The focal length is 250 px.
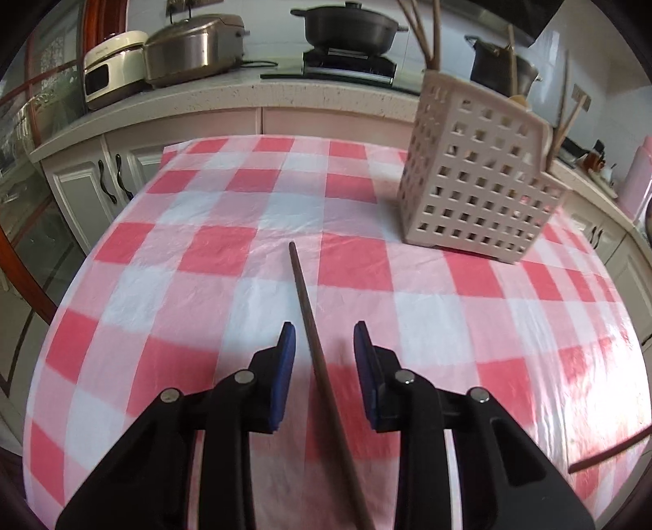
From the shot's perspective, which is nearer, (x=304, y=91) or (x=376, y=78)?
(x=304, y=91)

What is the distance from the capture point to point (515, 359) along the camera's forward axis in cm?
14.6

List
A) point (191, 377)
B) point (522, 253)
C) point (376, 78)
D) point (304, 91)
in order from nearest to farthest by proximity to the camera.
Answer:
point (191, 377) < point (522, 253) < point (304, 91) < point (376, 78)

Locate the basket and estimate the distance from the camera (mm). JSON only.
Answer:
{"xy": [476, 179], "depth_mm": 160}

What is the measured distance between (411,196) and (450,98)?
3.86 inches

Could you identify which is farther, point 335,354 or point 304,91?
point 304,91

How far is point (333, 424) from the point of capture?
0.117 metres

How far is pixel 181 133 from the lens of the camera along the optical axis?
0.360m

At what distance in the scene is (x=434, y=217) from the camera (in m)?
0.193

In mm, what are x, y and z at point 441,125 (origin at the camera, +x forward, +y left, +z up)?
(137, -78, 96)

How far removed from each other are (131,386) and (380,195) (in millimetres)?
291

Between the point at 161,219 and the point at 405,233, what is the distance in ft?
0.788

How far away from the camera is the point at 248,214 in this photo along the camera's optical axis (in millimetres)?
227

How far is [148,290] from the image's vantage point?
0.160 m

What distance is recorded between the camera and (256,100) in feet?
1.037

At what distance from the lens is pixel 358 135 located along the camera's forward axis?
37.2 cm

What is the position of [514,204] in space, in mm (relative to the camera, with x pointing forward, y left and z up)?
(166, -162, 55)

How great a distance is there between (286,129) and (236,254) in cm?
28.5
